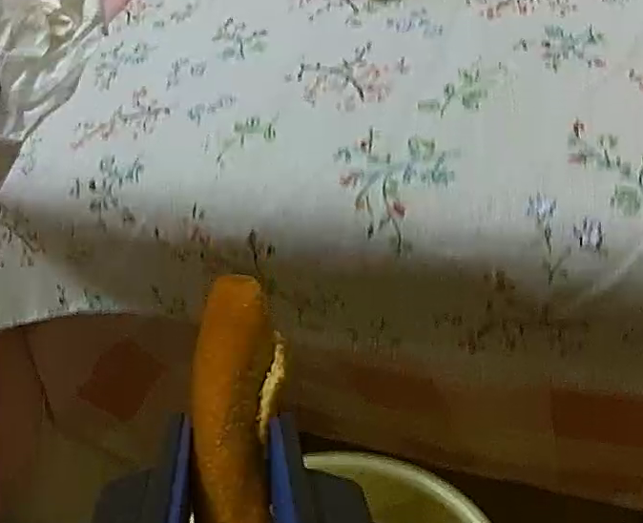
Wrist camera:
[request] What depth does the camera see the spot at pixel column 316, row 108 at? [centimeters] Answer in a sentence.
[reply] Seen from the camera, the spot at pixel column 316, row 108 lies at a depth of 24.2 cm.
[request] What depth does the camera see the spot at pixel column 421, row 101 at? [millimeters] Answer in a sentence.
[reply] Looking through the camera, the spot at pixel column 421, row 101 is about 226 mm away.
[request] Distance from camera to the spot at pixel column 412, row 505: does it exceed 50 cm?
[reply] no
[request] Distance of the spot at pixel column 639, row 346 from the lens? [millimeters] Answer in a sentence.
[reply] The spot at pixel column 639, row 346 is at a depth of 178 mm.
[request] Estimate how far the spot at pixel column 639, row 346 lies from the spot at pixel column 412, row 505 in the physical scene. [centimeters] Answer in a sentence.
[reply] The spot at pixel column 639, row 346 lies at a distance from the spot at pixel column 412, row 505 of about 19.2 cm.
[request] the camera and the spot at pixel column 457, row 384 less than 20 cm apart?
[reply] no
